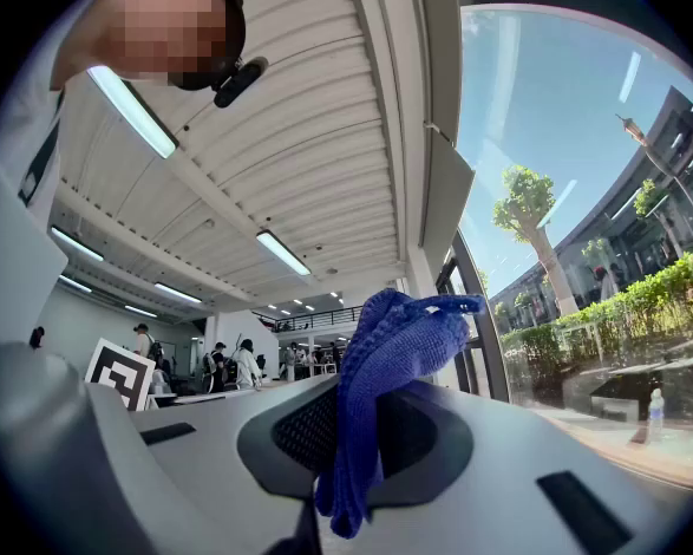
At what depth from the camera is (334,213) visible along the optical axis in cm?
240.1

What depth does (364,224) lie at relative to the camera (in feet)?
8.752

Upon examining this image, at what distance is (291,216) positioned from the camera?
2.382 metres

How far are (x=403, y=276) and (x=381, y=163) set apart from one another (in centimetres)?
248.1

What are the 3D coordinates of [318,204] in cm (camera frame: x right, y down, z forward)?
(-37.5, -94.9, 224.8)

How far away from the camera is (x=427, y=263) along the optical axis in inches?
98.44

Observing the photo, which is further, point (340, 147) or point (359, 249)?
point (359, 249)

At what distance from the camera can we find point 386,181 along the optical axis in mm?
1985

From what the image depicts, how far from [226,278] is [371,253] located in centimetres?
325.1

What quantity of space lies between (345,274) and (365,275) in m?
0.472

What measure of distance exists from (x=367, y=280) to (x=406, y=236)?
5.325ft

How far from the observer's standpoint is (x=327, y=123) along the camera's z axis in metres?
1.367

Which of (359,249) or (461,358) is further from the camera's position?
(359,249)

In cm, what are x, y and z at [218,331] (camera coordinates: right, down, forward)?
(-395.4, 160.9, 477.1)

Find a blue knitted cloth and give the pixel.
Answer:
[381,370]

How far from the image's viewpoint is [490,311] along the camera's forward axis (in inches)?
45.69

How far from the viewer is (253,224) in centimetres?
233.7

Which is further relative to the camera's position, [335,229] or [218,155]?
[335,229]
